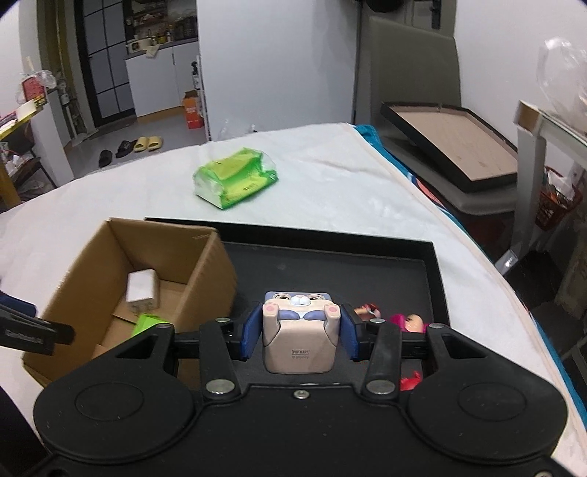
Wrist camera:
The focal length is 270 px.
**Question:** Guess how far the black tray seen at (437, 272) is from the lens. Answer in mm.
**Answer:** 292

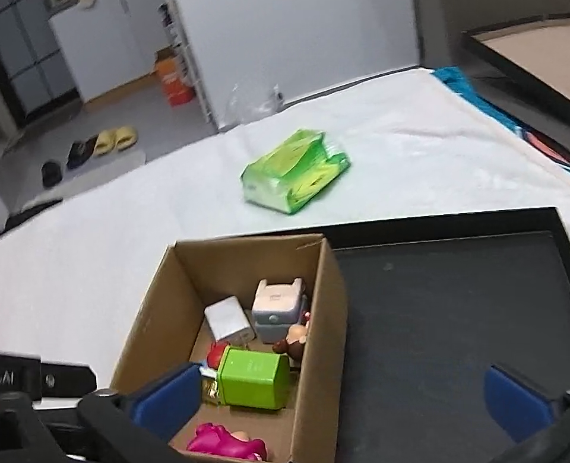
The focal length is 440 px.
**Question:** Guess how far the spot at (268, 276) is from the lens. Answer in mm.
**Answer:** 410

